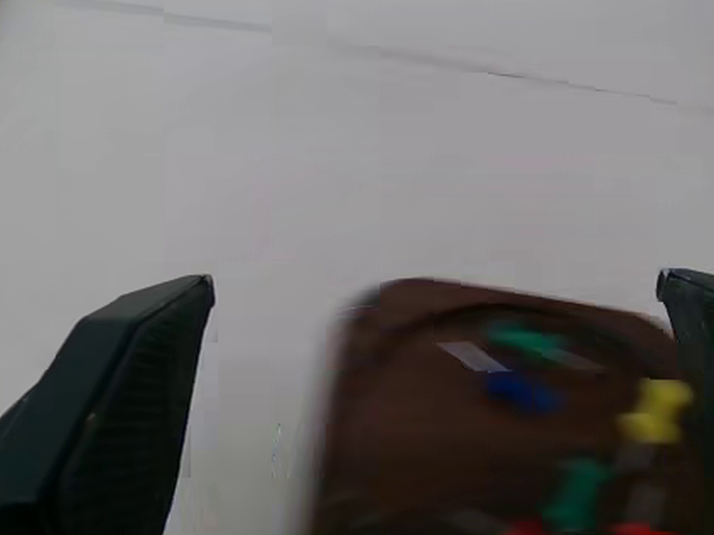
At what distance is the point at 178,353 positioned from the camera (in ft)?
0.278

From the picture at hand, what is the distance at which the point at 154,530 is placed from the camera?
7.6 centimetres

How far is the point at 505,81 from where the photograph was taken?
0.774 ft

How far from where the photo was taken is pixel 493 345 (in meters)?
0.159

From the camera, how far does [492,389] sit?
15.2 cm

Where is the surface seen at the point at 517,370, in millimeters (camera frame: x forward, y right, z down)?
(156, 38, 24)

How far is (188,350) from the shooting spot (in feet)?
0.292

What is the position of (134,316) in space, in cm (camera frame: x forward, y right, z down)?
(7.8, -2.6, 0.6)

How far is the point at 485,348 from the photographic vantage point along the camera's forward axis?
158 millimetres

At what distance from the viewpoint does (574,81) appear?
0.792 feet

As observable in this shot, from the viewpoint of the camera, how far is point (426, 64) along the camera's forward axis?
0.771 ft

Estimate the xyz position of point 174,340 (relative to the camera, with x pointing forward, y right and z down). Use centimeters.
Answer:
(8.4, -2.3, 0.9)
